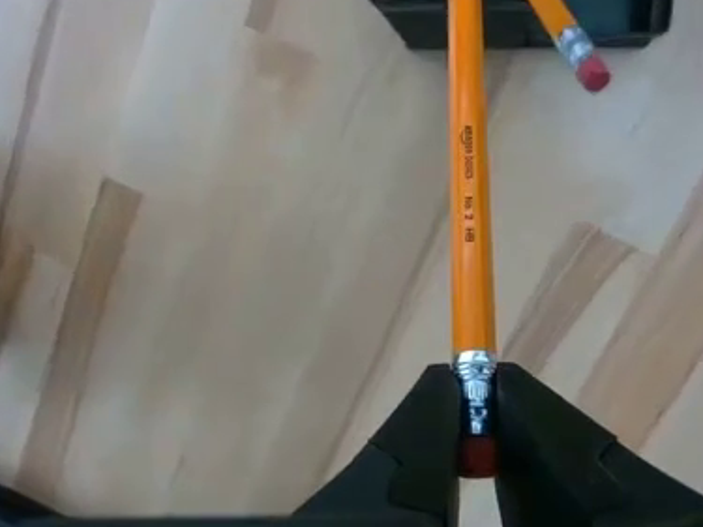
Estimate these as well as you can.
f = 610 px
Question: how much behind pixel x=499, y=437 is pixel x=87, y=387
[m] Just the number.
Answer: 0.271

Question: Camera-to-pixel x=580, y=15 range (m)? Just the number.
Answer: 0.255

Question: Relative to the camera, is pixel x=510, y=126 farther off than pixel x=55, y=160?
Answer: No.

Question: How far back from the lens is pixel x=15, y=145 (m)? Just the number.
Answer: 0.333

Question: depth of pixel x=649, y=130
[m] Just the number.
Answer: 0.259

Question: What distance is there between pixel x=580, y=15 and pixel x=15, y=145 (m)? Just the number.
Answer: 0.285

